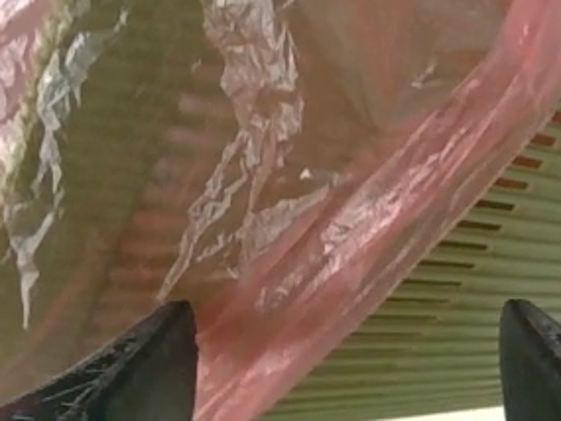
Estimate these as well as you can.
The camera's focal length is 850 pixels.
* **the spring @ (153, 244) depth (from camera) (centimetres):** No spring in view.
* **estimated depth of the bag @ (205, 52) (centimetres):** 12
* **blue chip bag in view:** 0.
